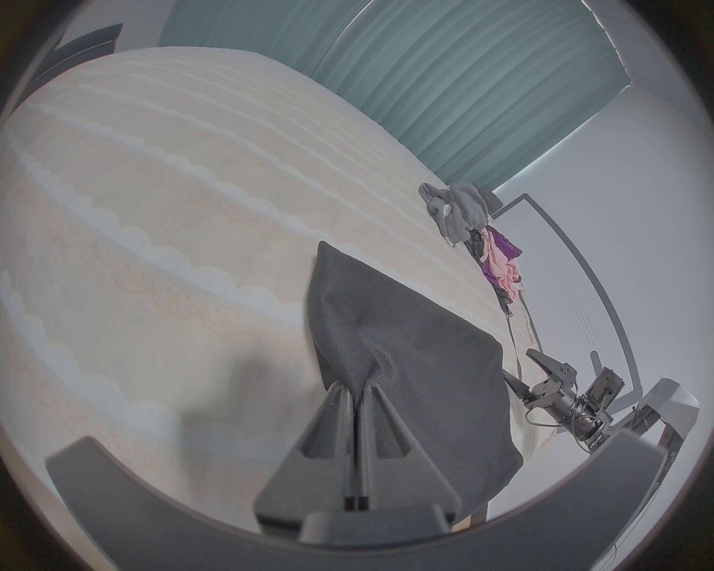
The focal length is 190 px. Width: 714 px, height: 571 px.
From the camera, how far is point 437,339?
17.9 cm

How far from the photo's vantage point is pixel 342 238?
0.179 metres

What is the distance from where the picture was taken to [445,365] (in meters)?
0.171

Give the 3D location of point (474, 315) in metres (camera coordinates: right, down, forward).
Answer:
(0.208, 0.052, 0.306)

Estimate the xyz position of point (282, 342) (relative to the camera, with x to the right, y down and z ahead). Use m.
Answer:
(-0.042, 0.032, 0.104)

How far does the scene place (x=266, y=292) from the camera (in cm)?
11.1

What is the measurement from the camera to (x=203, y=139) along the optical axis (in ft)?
0.410

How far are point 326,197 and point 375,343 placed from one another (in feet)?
0.518

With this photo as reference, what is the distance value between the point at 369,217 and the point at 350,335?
0.165 m

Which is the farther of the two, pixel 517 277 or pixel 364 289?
pixel 517 277

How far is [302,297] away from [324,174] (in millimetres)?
172

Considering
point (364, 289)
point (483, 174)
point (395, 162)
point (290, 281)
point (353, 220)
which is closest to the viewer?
point (290, 281)

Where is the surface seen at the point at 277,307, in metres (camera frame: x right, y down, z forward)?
(-0.048, 0.013, 0.112)

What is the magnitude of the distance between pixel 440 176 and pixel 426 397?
5.768 ft

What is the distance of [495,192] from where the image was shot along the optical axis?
1.352 m

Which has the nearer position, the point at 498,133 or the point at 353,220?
the point at 353,220

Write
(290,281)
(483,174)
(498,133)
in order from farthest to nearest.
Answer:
(483,174) > (498,133) > (290,281)

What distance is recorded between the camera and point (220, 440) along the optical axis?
0.060m

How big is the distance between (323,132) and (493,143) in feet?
5.252

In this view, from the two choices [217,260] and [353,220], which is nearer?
[217,260]

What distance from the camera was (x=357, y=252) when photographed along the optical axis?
0.602ft

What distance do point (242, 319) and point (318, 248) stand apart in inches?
3.04

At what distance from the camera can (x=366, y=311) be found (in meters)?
0.139
